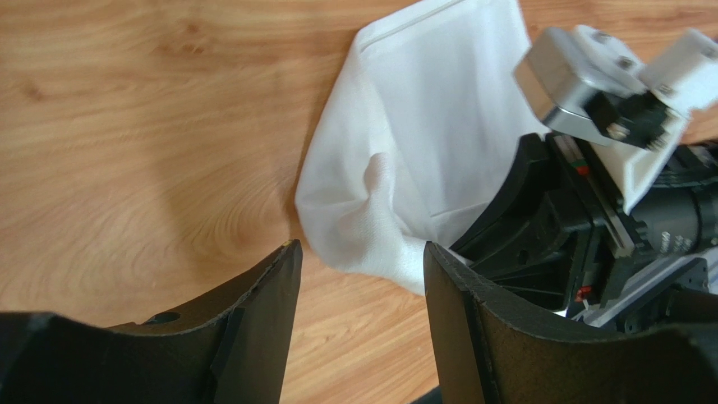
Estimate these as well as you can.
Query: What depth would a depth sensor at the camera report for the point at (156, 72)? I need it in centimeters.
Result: Roughly 18.7 cm.
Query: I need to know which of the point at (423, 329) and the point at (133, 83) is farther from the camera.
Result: The point at (423, 329) lies farther out.
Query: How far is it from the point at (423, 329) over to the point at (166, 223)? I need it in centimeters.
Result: Roughly 19.3 cm.
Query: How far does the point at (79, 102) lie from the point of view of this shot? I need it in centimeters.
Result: 17.3 cm, roughly.
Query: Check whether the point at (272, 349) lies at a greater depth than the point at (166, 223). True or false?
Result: false
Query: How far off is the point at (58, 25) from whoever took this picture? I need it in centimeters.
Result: It's 16.8 cm away.
